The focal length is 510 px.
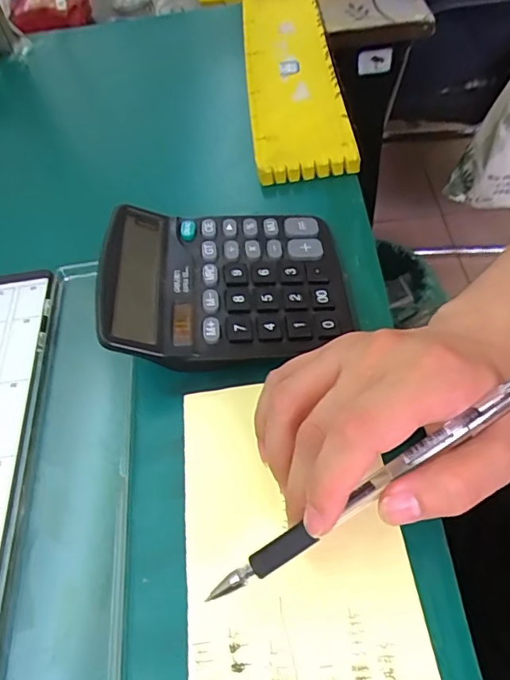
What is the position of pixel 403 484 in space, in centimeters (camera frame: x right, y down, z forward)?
(5.9, 5.7, 20.2)

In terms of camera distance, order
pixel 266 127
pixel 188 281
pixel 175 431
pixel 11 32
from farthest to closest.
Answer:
pixel 11 32
pixel 266 127
pixel 188 281
pixel 175 431

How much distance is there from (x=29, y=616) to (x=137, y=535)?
5.7 cm

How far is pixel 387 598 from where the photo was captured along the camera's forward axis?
22.4 centimetres

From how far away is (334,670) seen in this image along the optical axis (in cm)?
21.1

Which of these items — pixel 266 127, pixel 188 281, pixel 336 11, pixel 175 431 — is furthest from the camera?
pixel 336 11

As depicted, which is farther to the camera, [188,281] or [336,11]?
[336,11]

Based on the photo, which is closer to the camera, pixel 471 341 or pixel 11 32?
pixel 471 341

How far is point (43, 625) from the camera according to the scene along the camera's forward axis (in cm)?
23.3

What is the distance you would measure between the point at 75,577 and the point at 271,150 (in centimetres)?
32.7

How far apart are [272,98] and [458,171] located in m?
0.82

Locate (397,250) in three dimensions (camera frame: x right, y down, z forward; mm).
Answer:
(289, -181, 1036)

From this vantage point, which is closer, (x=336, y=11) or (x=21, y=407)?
(x=21, y=407)

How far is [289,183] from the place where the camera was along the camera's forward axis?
0.40m

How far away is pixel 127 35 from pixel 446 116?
0.75 metres

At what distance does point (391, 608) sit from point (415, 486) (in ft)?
0.20

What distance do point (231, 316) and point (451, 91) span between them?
978 mm

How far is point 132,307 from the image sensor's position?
0.30 meters

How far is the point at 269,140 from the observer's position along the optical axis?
16.49 inches

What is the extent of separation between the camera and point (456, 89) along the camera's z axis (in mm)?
1036

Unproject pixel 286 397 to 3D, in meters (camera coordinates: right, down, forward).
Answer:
(0.014, 0.025, 0.226)

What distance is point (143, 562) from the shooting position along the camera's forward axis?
244 mm

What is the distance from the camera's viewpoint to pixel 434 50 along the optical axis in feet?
3.11
